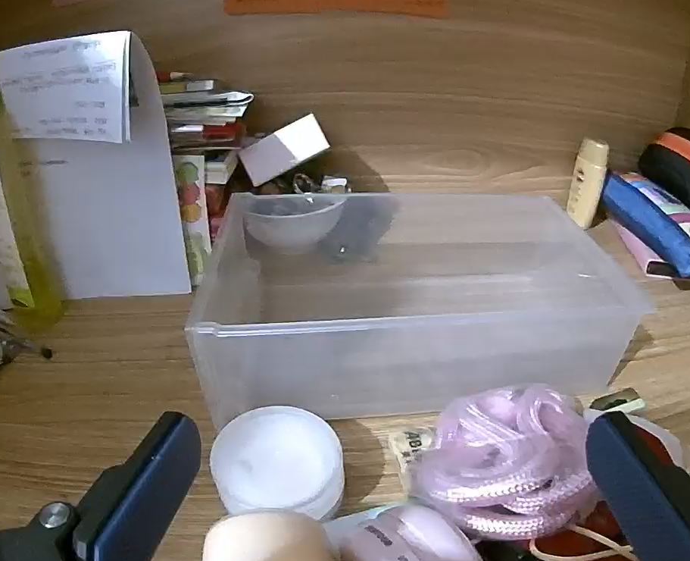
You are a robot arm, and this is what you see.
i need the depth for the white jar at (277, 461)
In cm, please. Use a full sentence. The white jar at (277, 461) appears at a camera distance of 20.5 centimetres.
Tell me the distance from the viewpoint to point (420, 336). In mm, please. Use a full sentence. Point (420, 336) is at a depth of 226 millimetres.
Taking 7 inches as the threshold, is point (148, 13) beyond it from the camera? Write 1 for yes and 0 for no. 1
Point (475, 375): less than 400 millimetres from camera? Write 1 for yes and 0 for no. 1
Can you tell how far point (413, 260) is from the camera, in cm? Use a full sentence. Measured from the camera, point (413, 260) is 39.0 centimetres away.
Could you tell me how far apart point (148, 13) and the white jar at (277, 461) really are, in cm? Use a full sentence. A string stretched from point (148, 13) to the white jar at (277, 461) would measure 39.6 centimetres.
